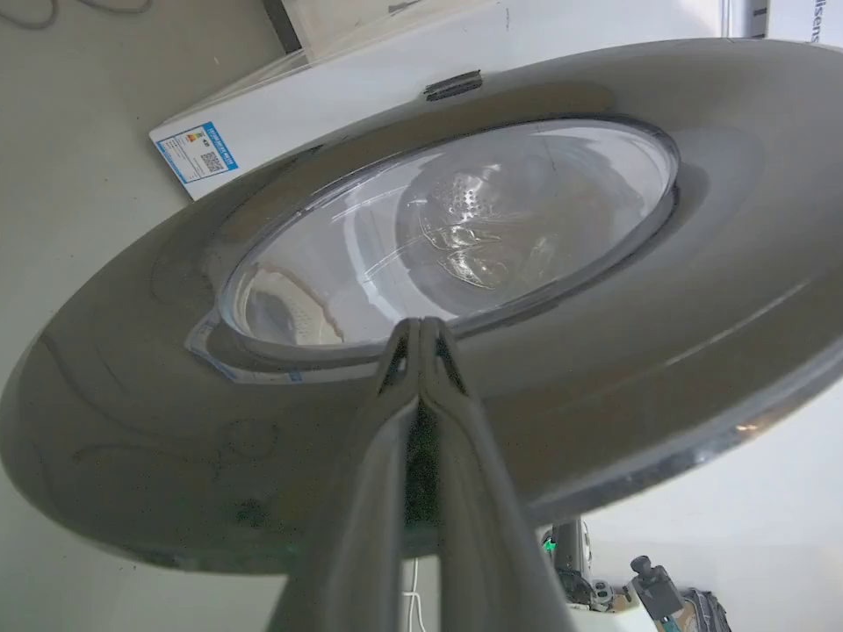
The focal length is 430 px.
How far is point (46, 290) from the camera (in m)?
0.475
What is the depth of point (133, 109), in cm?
58.6
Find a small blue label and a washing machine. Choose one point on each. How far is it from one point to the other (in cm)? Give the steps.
Small blue label: pixel (195, 153), depth ~ 61.9 cm
Washing machine: pixel (397, 80), depth ~ 48.3 cm
Offset in the image plane ~ 30.7 cm
Depth offset = 61.9 - 48.3 = 13.6 cm
Distance = sqrt(offset in the image plane**2 + depth offset**2) = sqrt(30.7**2 + 13.6**2) = 33.6 cm
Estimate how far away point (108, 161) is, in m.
0.551
